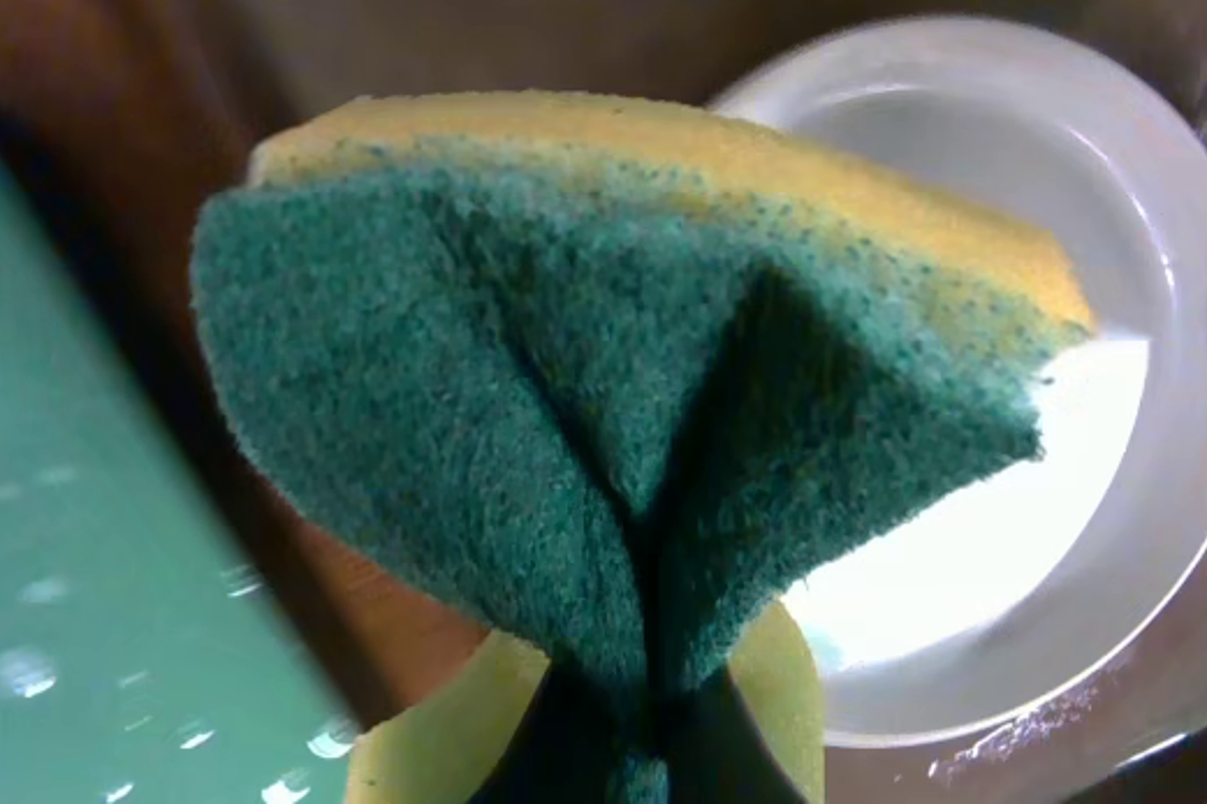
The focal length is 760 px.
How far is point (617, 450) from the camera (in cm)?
6.7
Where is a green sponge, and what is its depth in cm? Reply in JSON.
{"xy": [605, 374], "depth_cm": 6.4}
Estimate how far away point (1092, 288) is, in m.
0.210
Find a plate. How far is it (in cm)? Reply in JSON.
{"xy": [964, 617], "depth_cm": 22.7}
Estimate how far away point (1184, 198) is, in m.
0.208
